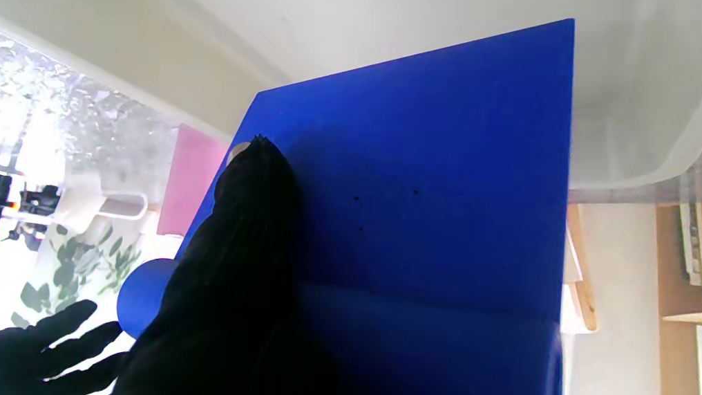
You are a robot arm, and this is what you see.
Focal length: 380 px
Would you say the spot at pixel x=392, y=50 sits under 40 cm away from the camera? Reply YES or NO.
YES
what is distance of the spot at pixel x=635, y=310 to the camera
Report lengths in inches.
The distance between the lens and the spot at pixel x=635, y=310 is 14.0 in.
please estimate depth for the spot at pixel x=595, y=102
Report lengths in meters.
The spot at pixel x=595, y=102 is at a depth of 0.214 m.
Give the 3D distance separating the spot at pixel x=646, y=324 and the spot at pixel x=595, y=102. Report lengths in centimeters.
Taking depth into account, the spot at pixel x=646, y=324 and the spot at pixel x=595, y=102 are 24.7 cm apart.
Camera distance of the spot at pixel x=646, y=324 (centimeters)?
In this image, the depth of the spot at pixel x=646, y=324 is roughly 34.5 cm.
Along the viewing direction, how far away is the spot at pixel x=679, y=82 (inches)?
The spot at pixel x=679, y=82 appears at a camera distance of 6.0 in.
